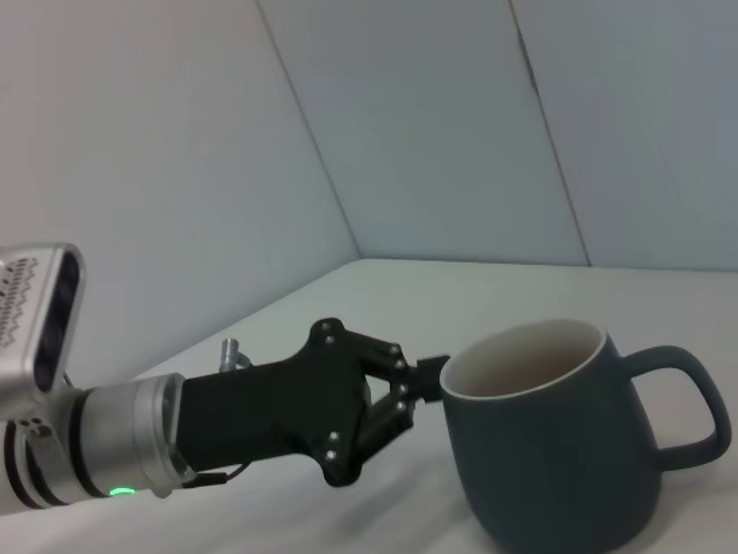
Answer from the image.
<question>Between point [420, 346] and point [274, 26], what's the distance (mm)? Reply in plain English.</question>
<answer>Straight line: 459 millimetres.</answer>
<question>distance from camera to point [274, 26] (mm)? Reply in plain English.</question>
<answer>Roughly 947 millimetres.</answer>
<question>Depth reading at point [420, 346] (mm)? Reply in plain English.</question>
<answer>691 millimetres.</answer>
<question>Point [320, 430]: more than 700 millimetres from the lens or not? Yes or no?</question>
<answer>no</answer>
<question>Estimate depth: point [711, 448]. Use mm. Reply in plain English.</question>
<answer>It's roughly 375 millimetres from the lens.</answer>
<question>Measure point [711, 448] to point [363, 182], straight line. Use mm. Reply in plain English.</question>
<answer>Approximately 628 millimetres.</answer>
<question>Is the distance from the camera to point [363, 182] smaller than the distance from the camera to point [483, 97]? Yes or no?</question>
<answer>no</answer>
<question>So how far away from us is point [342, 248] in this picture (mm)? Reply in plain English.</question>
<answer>Looks like 1045 millimetres.</answer>
